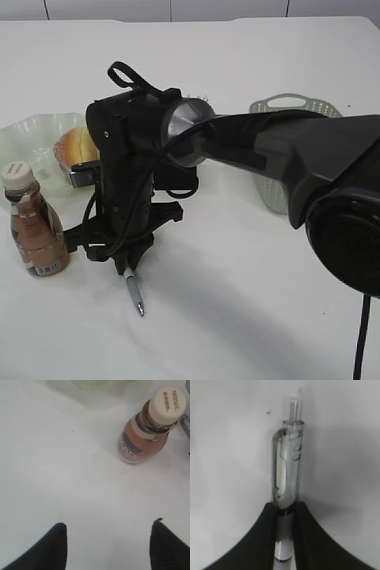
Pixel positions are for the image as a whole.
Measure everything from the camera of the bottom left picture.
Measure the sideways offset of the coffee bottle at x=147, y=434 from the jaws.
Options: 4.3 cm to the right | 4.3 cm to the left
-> 4.3 cm to the right
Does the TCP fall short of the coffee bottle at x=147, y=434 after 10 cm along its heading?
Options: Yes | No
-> Yes
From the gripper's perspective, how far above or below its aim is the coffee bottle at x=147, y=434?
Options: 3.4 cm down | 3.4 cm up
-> 3.4 cm up
